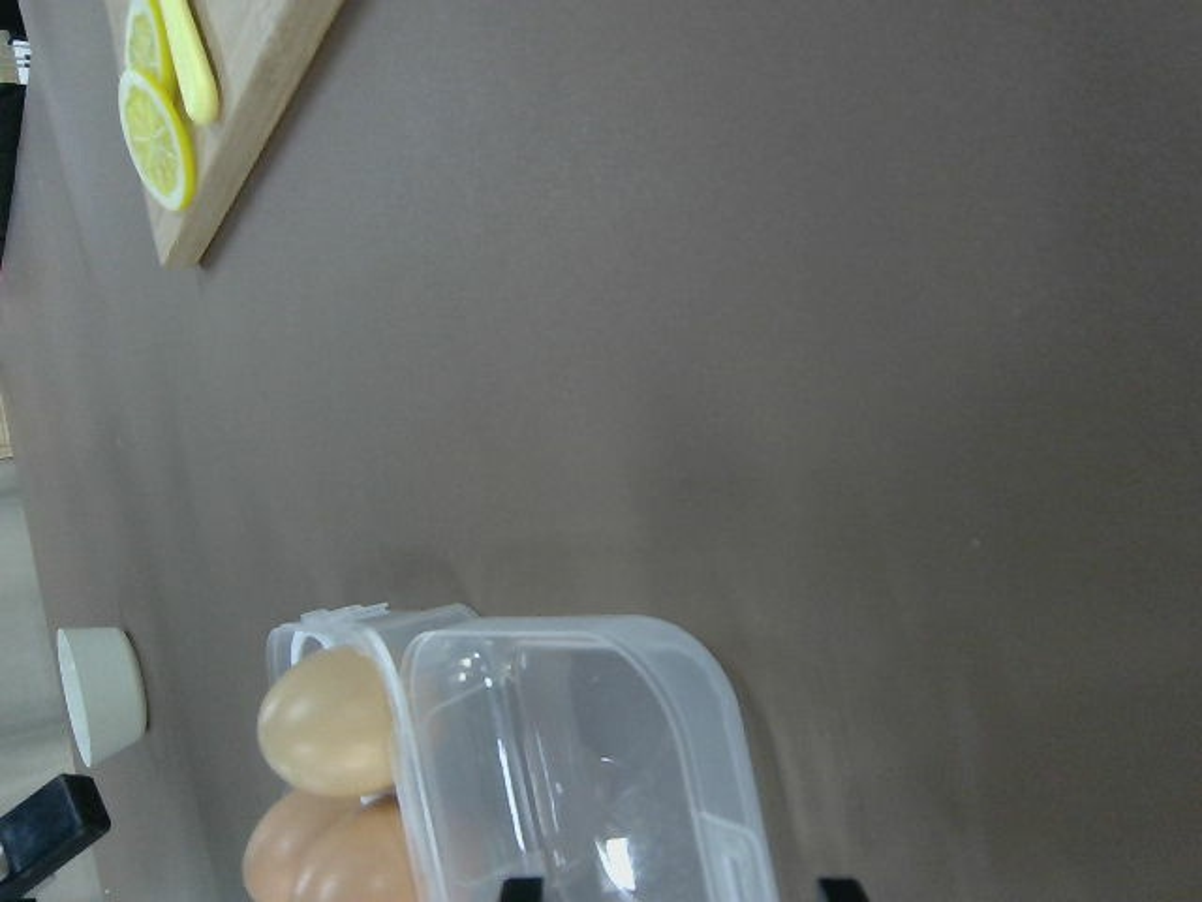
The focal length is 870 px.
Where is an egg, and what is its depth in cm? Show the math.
Pixel: (323, 715)
Opposite edges: (324, 651), (324, 793)
Apparent size = 793 − 651 = 142 px
Actual size ≈ 3.8 cm
Depth = focal length × actual size / apparent size = 870 × 3.8 / 142 = 23.3 cm
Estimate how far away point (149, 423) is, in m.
0.568
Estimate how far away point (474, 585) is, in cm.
26.4
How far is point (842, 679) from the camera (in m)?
0.162
